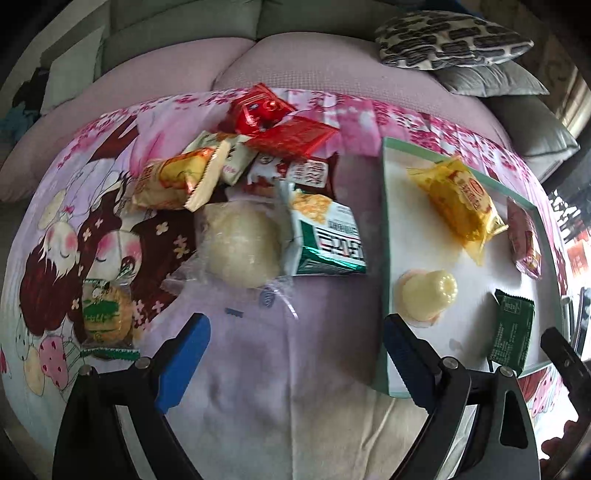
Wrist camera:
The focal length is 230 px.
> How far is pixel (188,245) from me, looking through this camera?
about 0.171 m
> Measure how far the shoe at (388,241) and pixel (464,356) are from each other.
I can't find the shoe in this picture.
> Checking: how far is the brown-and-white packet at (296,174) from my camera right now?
about 0.176 m
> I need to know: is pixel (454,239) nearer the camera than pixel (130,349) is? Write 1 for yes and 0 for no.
0
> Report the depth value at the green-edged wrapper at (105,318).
about 0.124 m
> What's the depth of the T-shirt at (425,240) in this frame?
I can't find the T-shirt in this picture.
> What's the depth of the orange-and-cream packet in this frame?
about 0.146 m
